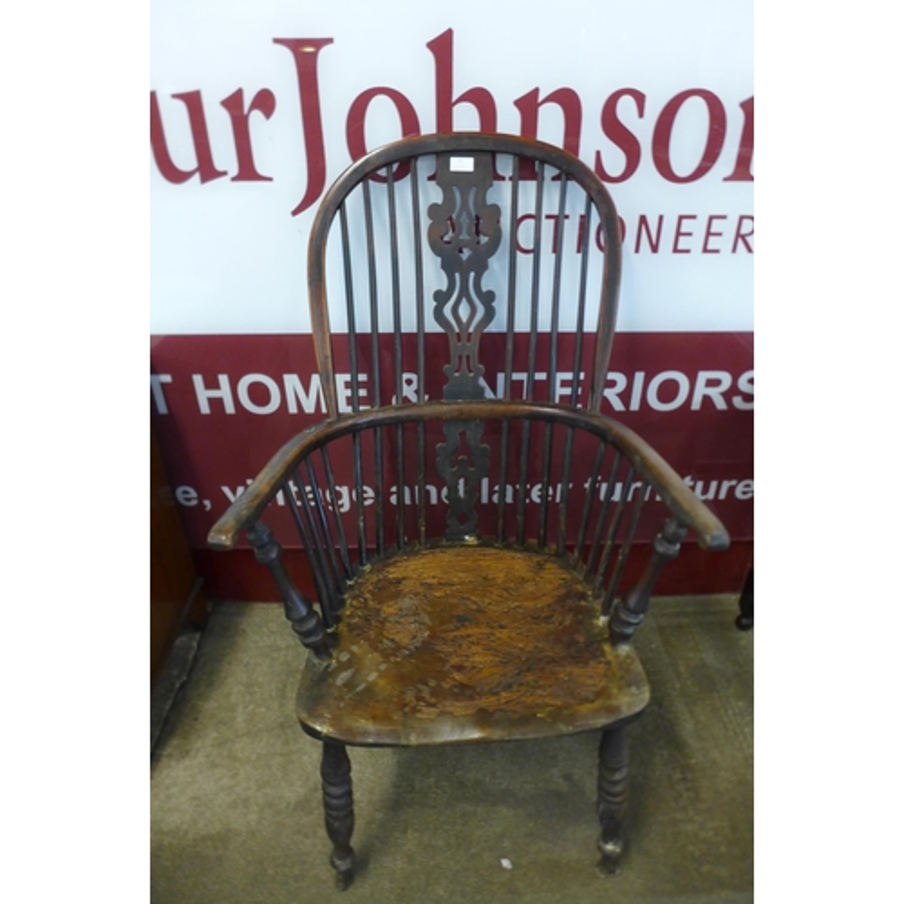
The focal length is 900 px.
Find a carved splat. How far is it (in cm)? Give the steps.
Location: (463, 320)
Endpoints: (463, 158), (463, 537)
Size in the image = 537 − 158 = 379 px
True size ≈ 63.6 cm
Depth = focal length × true size / size in the image = 900 × 63.6 / 379 = 151.0 cm
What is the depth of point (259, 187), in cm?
151.7
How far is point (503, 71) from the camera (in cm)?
143.6
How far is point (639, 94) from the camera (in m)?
1.45
